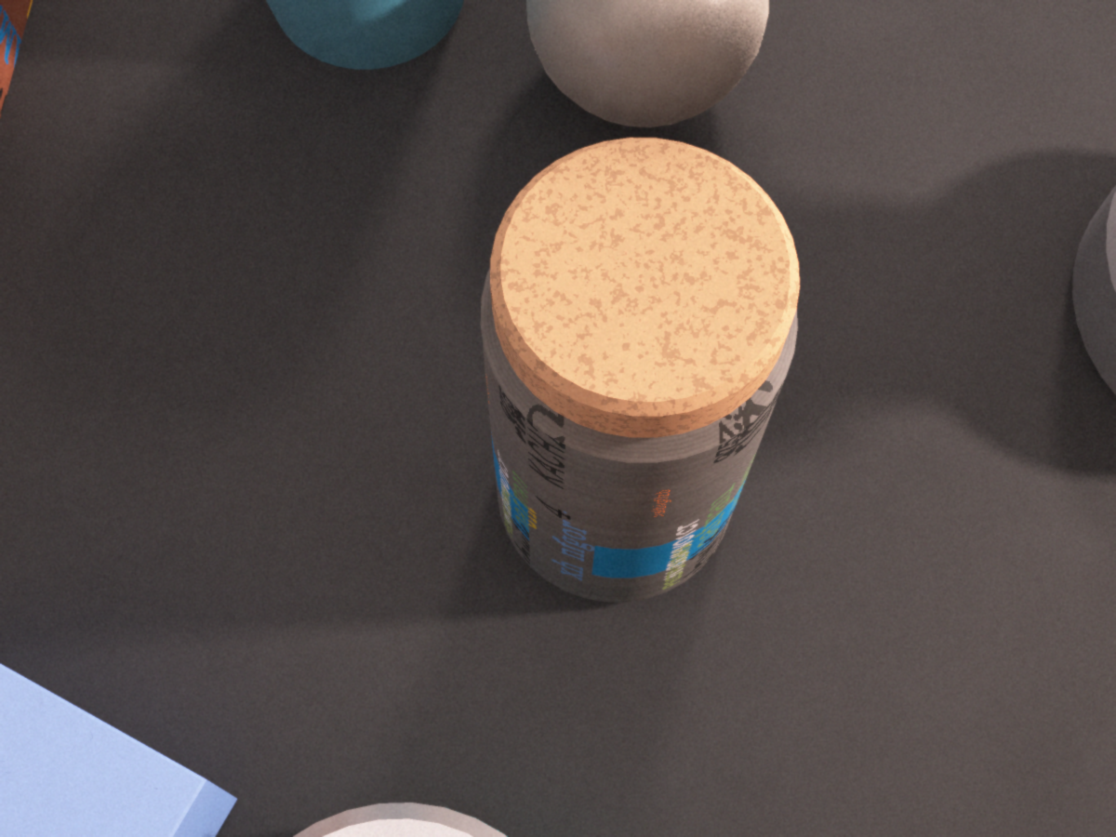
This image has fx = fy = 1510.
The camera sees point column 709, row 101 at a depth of 409 millimetres.
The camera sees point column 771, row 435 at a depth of 406 millimetres.
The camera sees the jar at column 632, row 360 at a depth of 268 millimetres.
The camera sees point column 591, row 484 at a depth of 299 millimetres.
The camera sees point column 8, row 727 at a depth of 340 millimetres.
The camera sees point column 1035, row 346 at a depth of 416 millimetres.
